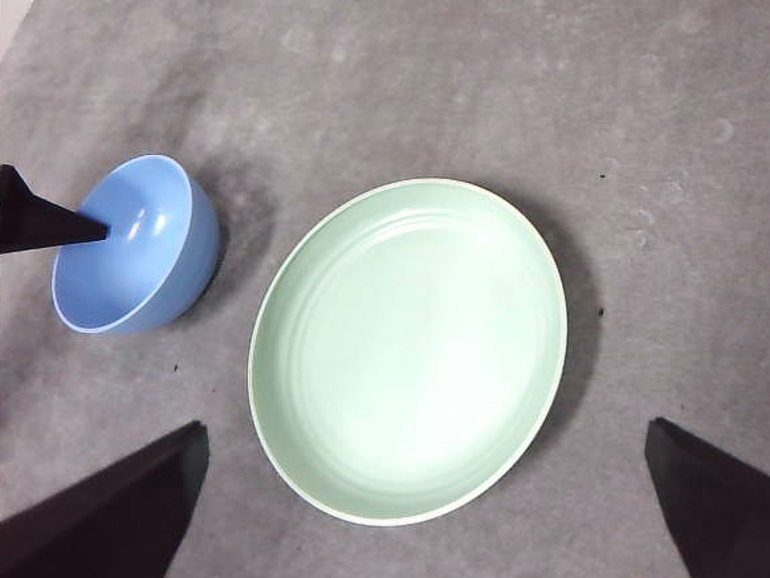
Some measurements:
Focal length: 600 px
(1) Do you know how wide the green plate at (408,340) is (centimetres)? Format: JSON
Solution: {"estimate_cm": 19.5}
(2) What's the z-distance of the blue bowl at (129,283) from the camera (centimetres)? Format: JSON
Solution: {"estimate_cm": 46.1}
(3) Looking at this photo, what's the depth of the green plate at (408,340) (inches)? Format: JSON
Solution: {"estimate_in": 14.2}
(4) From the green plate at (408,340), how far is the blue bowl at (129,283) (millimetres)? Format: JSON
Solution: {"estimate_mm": 243}
